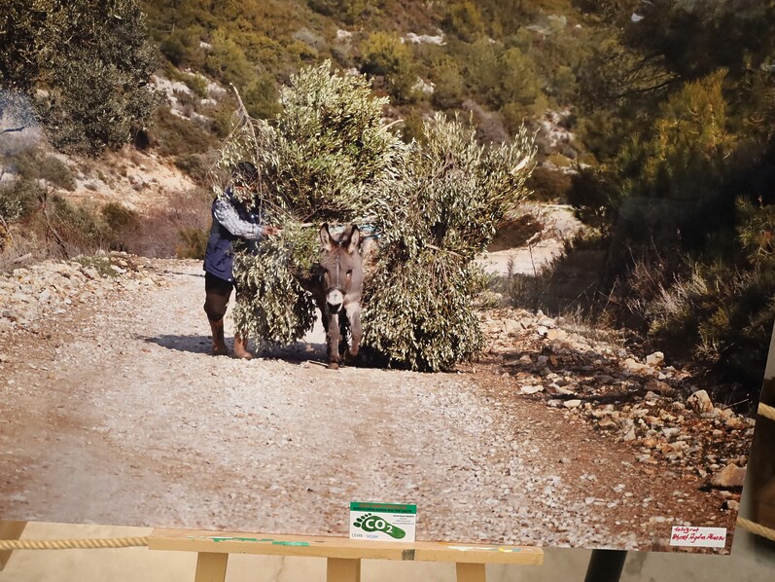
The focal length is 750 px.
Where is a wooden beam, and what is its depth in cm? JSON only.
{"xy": [340, 547], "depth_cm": 88.3}
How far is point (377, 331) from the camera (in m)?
0.835
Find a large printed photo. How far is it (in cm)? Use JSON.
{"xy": [359, 243], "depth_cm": 80.7}
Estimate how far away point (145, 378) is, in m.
0.840
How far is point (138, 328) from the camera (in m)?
0.828
